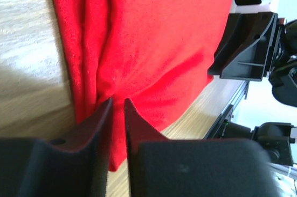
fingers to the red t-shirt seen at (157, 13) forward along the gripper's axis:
2.3 in.
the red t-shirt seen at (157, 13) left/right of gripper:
Right.
